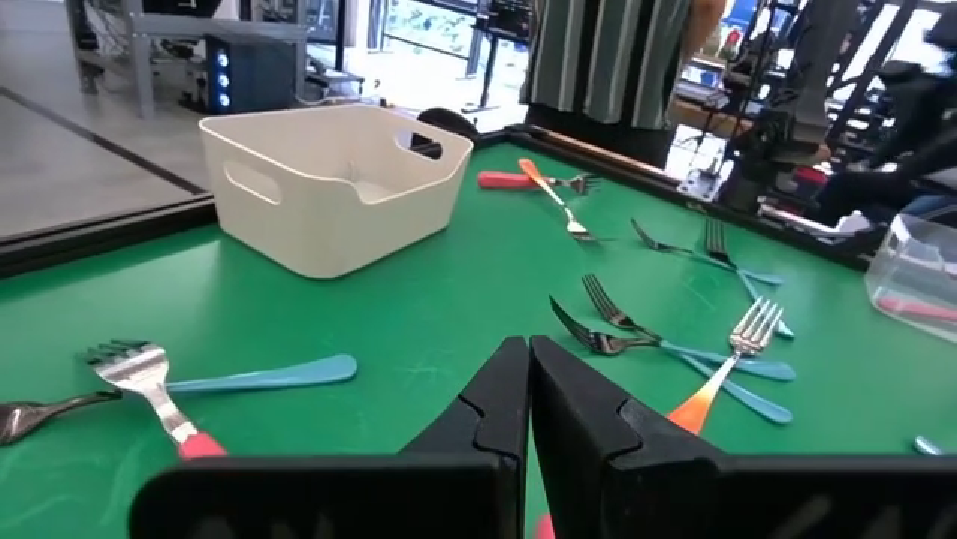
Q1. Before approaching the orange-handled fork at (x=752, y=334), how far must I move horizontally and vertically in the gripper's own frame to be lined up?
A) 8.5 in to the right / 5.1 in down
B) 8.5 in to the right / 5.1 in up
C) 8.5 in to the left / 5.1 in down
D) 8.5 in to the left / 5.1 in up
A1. A

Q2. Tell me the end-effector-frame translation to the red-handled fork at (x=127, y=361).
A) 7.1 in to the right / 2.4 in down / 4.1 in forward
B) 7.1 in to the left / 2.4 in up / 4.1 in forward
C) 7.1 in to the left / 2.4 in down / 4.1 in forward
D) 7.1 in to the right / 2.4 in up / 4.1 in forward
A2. C

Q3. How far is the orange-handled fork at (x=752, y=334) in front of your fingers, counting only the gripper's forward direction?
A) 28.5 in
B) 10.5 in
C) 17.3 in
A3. B

